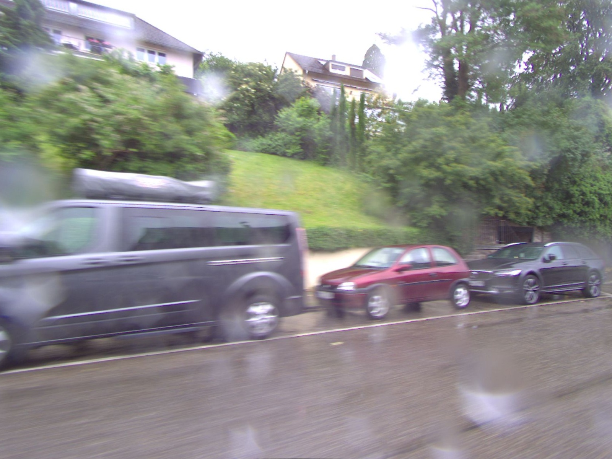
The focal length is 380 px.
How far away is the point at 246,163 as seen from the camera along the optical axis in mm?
18611

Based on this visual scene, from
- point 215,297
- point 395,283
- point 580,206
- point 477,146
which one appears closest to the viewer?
point 215,297

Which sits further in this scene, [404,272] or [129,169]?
[129,169]

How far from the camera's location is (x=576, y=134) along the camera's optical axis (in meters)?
15.2

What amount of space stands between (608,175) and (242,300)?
21.8 m

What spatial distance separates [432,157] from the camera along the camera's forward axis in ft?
40.3

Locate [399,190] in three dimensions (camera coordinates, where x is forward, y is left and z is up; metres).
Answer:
(13.22, -3.25, 1.31)

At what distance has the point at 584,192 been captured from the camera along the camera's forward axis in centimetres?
1789

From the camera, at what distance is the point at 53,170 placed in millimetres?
11241

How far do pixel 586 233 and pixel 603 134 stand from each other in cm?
673

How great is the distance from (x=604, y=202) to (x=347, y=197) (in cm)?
1419

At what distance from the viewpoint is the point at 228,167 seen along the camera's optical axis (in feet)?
37.4

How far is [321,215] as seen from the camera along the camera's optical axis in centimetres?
1271

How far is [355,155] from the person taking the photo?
22.9 metres

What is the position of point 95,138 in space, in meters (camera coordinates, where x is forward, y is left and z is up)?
(8.89, 5.01, 2.08)

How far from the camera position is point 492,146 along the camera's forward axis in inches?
473

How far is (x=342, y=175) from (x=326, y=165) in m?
3.21

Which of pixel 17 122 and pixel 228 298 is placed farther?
pixel 17 122

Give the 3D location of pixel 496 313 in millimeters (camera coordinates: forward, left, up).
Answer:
(9074, -4550, -1935)

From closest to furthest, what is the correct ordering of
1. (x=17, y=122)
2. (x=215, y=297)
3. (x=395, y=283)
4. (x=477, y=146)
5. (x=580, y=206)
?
(x=215, y=297) → (x=395, y=283) → (x=17, y=122) → (x=477, y=146) → (x=580, y=206)

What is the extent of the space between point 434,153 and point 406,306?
5805 millimetres

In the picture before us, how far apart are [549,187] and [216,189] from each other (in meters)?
14.5

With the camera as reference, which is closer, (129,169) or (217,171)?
(129,169)
